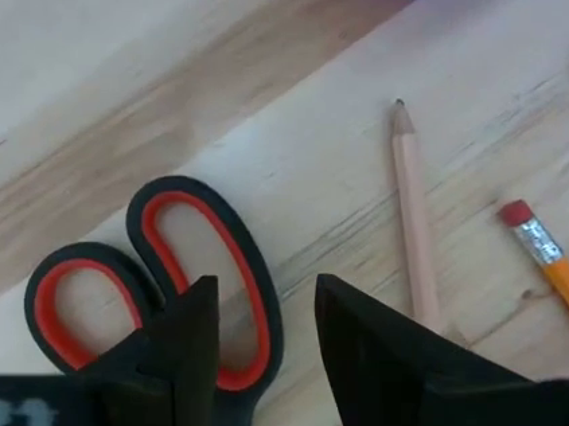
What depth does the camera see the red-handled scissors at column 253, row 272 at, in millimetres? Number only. 132
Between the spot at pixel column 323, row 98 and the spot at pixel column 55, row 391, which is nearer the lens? spot at pixel column 55, row 391
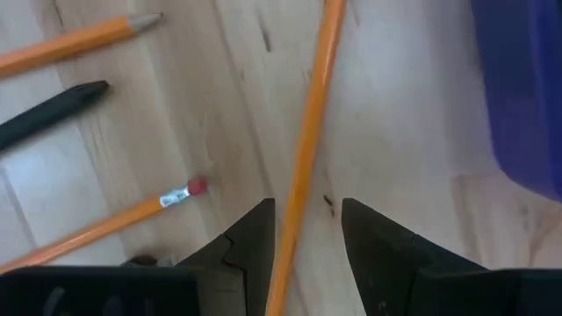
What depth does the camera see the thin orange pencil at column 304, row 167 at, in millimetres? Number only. 122
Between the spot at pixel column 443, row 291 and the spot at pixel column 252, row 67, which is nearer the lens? spot at pixel column 443, row 291
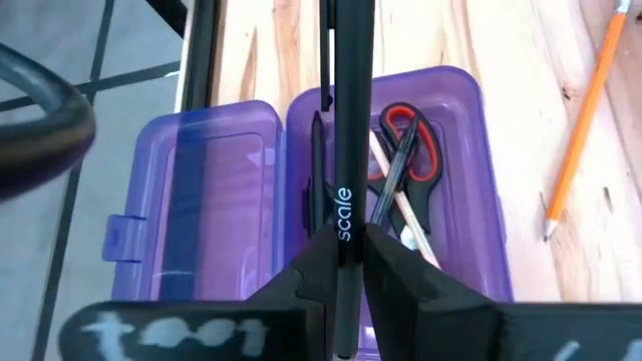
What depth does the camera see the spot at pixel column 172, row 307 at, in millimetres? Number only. 36
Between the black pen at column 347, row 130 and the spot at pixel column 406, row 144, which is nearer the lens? black pen at column 347, row 130
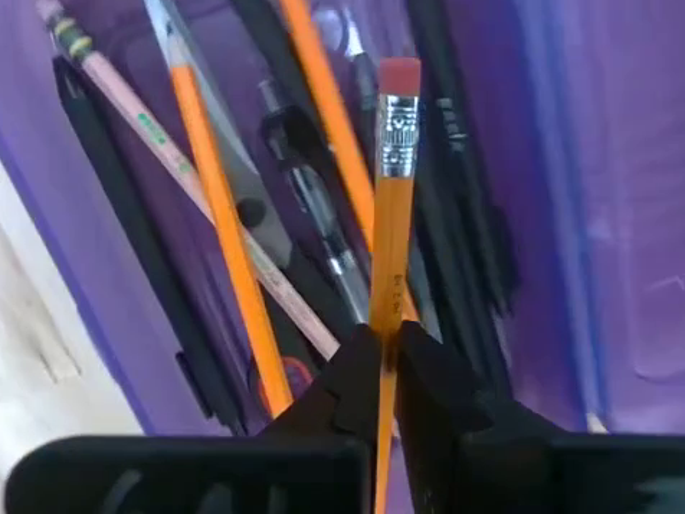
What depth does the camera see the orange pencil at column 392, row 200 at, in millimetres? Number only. 87
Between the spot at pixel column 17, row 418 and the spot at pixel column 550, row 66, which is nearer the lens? spot at pixel column 550, row 66
